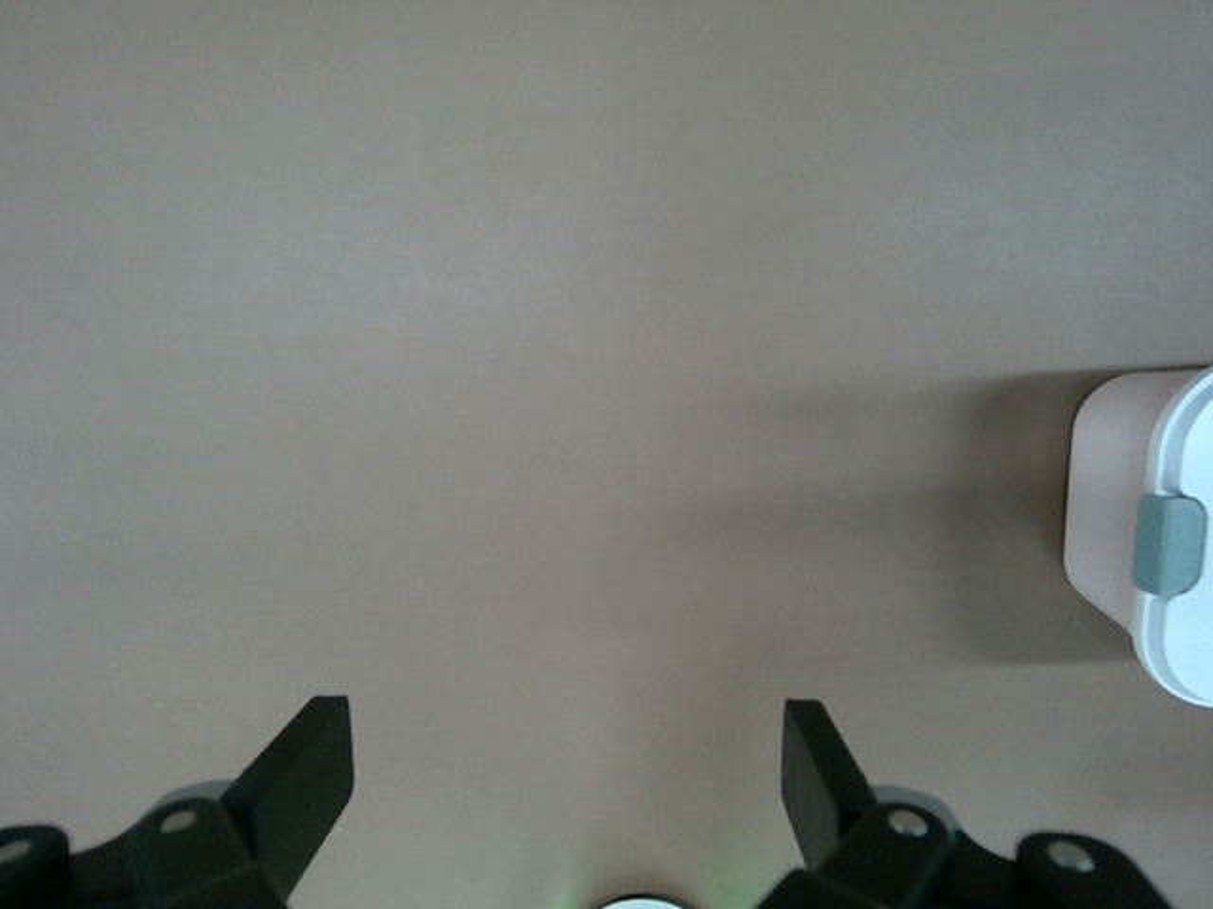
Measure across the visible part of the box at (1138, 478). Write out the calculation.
Physical size ≈ 20.4 cm
Endpoints: (1138, 374), (1138, 658)
Size in the image = 658 - 374 = 284 px
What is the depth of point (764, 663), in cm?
66.0
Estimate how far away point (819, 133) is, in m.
0.565
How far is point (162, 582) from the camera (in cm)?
65.4
